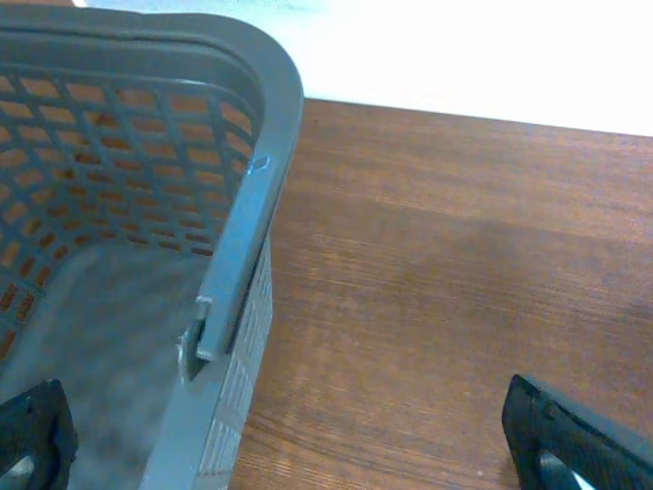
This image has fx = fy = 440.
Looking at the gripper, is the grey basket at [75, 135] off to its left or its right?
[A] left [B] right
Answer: [A] left
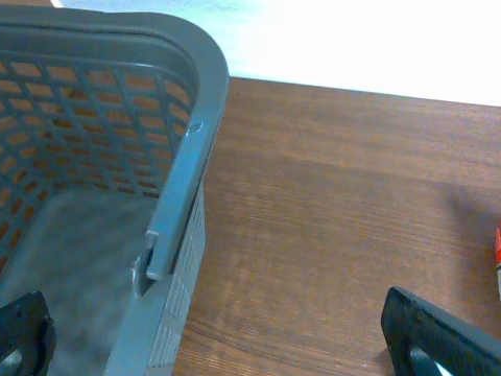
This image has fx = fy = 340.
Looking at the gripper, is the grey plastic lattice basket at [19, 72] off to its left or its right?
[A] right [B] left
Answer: [B] left
